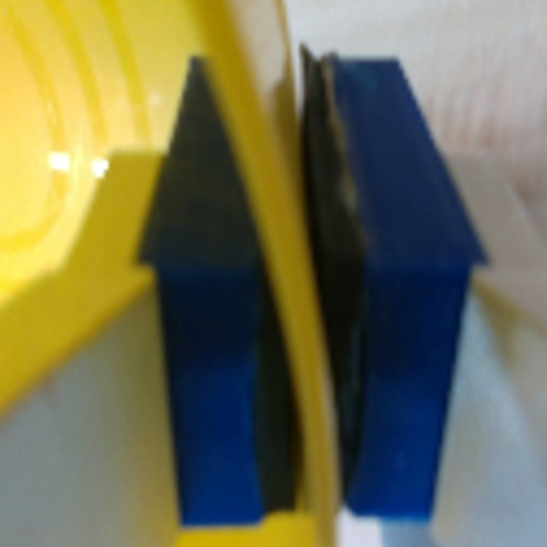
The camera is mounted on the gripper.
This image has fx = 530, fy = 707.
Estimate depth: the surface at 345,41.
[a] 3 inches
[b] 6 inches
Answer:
[b]
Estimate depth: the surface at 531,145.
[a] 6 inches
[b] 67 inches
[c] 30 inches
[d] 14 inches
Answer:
[a]
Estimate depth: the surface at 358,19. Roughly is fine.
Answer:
6 inches
